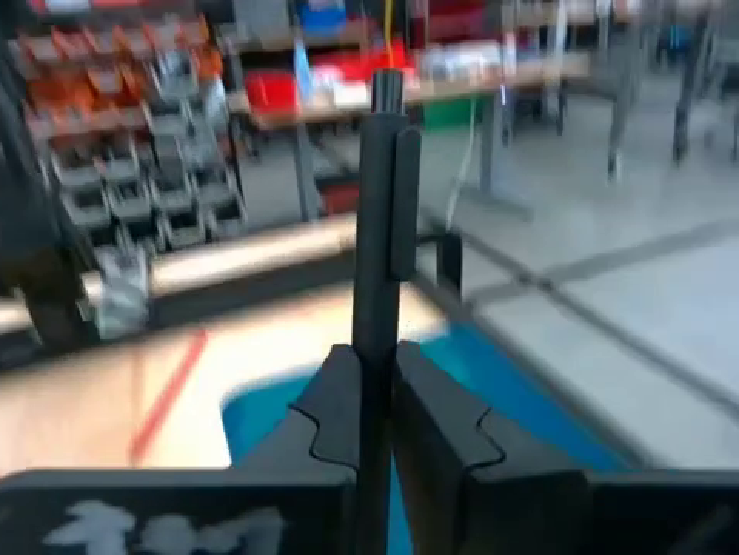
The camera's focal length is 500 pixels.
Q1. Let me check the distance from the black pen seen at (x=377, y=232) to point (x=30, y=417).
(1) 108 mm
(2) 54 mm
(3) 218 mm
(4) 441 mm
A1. (4) 441 mm

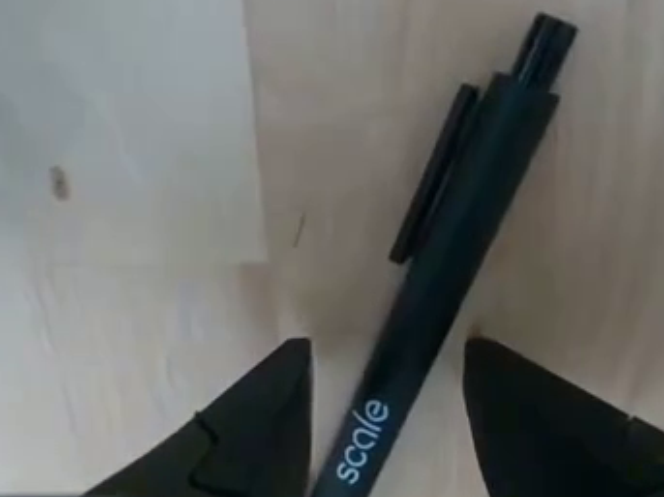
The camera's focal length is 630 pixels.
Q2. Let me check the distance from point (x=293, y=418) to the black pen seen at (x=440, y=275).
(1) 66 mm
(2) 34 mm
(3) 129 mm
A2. (2) 34 mm

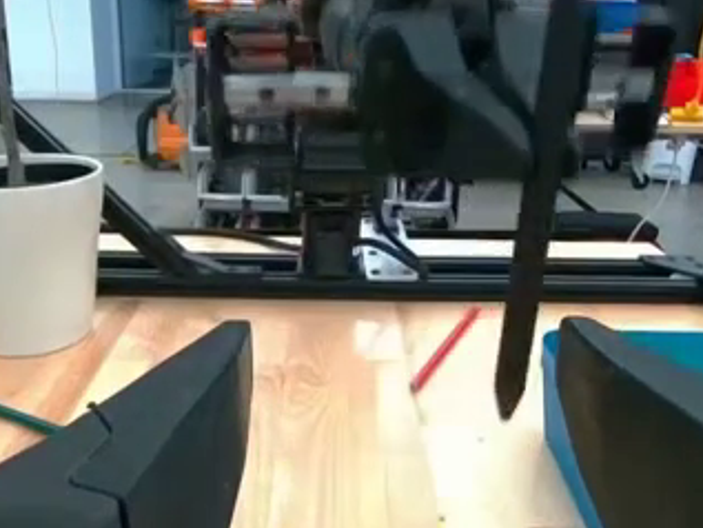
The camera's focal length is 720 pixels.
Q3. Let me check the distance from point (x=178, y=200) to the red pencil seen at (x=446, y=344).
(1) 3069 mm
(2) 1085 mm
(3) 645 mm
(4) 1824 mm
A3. (1) 3069 mm

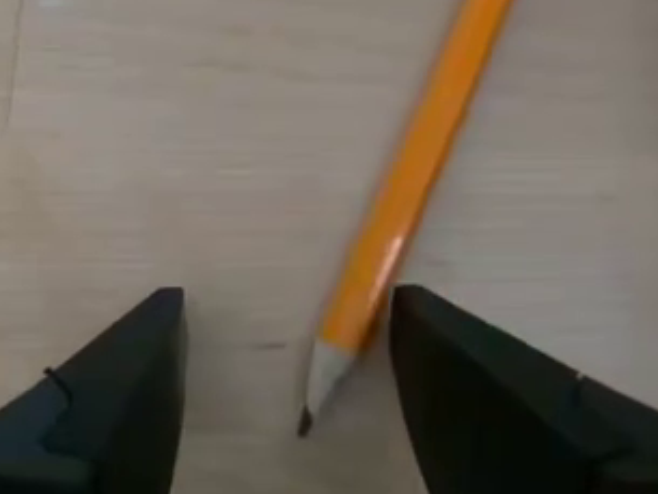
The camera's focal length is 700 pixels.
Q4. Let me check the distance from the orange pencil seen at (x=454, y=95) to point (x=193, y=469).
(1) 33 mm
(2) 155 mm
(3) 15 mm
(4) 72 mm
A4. (4) 72 mm

